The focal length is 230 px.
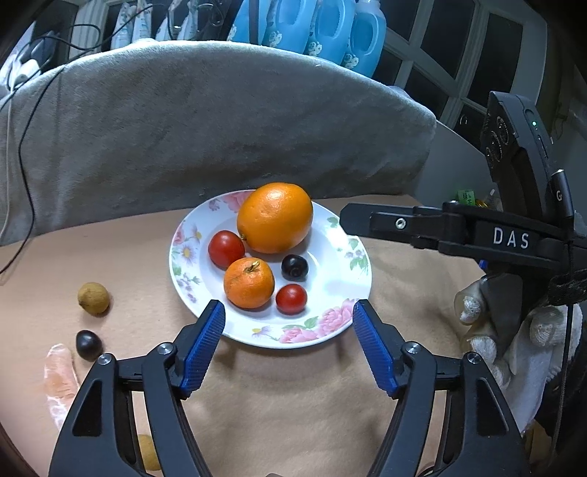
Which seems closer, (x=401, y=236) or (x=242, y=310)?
(x=401, y=236)

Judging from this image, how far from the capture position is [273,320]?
16.7 cm

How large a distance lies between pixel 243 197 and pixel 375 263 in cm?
16.8

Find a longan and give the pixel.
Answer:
[94,297]

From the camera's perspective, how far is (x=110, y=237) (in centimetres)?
18.9

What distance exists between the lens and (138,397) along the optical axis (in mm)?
103

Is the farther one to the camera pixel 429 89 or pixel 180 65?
pixel 429 89

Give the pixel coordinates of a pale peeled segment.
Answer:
(61, 382)

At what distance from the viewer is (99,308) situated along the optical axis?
0.128 meters

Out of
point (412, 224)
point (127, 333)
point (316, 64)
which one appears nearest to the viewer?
point (412, 224)

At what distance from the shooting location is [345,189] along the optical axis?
1.113 feet

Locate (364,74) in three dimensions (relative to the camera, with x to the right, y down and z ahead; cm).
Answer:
(18.5, -42.0, 42.2)

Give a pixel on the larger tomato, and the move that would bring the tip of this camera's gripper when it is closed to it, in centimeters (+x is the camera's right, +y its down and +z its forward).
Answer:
(226,248), offset (-5.3, -3.1, 5.6)

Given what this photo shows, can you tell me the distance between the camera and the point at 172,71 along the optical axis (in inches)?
5.29

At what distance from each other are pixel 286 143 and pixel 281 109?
0.042 meters

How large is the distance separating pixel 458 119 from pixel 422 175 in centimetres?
171.0

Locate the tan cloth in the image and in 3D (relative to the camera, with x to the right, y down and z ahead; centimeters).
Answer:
(294, 411), at (0.3, 11.7, 12.6)

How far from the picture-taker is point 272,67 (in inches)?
6.66

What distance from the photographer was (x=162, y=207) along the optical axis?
235 millimetres

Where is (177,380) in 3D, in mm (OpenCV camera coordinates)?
(-38, 47, 60)

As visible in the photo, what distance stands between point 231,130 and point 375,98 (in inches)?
7.37
